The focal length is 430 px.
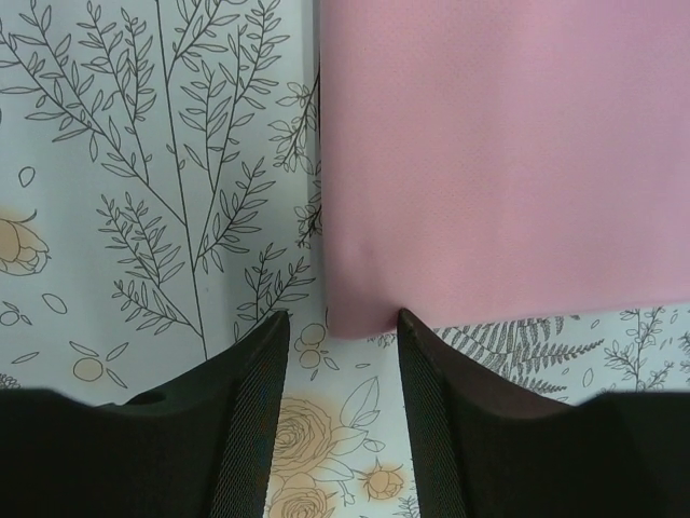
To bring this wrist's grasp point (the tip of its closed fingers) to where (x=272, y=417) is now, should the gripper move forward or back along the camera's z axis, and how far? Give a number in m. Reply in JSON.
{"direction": "back", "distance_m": 0.035}

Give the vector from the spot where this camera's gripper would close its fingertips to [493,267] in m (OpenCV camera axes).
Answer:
(0.057, -0.018, 0.010)

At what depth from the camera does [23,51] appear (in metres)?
0.109

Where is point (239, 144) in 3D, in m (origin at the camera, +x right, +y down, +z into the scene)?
(-0.032, -0.037, 0.129)

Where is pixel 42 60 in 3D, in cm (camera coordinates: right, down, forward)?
(-8.0, -5.4, 11.1)

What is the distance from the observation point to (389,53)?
0.420ft

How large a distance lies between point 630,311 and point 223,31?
0.201 metres

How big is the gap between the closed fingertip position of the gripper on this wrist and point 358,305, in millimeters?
8

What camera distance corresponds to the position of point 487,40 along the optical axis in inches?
5.26

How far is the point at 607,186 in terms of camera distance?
158mm

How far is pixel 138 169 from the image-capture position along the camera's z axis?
0.410 feet

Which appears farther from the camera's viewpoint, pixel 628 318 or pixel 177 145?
pixel 628 318

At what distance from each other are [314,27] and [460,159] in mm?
62

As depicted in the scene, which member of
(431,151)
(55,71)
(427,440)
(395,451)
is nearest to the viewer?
(427,440)

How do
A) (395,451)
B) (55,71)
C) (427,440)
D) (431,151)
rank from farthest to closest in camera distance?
(395,451) > (431,151) > (55,71) > (427,440)

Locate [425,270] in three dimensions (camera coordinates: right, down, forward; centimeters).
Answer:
(2.9, 0.2, 15.3)

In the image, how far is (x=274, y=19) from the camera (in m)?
0.120

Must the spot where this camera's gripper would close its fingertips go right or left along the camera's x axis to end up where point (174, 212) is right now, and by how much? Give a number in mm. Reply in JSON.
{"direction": "left", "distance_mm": 52}

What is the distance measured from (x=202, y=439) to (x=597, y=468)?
0.050m

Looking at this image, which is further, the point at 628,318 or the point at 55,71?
the point at 628,318

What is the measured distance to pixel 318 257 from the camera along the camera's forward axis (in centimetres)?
14.8

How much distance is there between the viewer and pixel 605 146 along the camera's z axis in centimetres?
15.3

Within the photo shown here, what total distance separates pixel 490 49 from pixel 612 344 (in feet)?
0.485

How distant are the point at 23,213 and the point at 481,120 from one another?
14.4 centimetres

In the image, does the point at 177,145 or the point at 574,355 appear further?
the point at 574,355

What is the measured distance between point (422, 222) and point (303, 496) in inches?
5.14

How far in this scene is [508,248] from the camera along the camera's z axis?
15.8 centimetres
